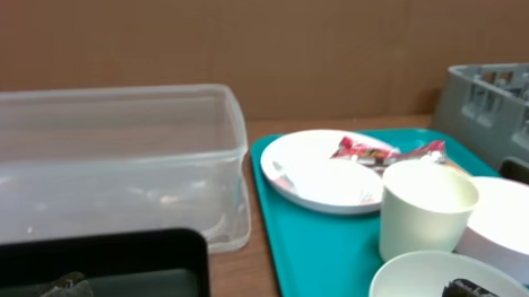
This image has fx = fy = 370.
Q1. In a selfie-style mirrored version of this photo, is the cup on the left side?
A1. yes

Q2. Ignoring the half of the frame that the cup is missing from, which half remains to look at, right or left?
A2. right

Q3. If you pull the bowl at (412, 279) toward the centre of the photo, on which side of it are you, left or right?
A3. left

